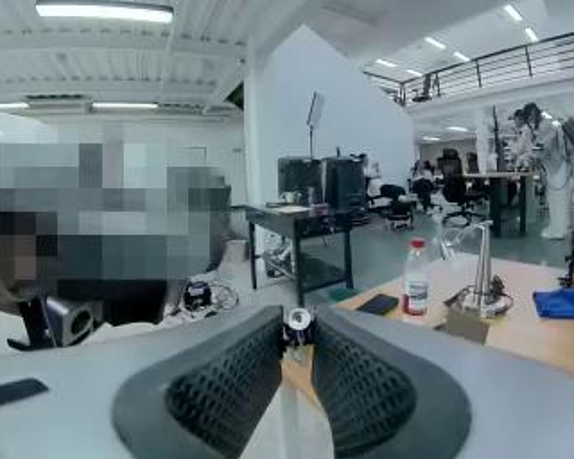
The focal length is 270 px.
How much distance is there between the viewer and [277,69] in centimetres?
257.8

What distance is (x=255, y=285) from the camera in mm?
2456

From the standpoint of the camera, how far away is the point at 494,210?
7.921 ft

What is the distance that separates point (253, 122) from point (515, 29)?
4708 mm

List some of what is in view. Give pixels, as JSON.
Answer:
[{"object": "marker", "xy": [289, 431]}, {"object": "pen holder", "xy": [465, 327]}]

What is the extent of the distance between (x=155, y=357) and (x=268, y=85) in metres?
2.932

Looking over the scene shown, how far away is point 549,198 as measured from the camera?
1886 millimetres

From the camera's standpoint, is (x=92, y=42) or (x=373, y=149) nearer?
(x=92, y=42)

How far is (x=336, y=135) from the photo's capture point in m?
3.204

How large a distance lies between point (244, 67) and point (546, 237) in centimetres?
361.2

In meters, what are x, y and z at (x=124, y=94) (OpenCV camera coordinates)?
(-2.276, -1.772, 3.135)

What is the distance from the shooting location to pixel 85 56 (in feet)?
7.261

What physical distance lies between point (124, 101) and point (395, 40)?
427.9 centimetres

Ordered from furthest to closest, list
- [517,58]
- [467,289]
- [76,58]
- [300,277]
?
[517,58] → [76,58] → [300,277] → [467,289]

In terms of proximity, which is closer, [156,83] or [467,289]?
[467,289]

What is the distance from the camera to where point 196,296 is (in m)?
2.107

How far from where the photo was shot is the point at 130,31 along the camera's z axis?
6.304ft

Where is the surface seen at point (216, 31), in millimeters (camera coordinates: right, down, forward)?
(-715, -1861, 2126)
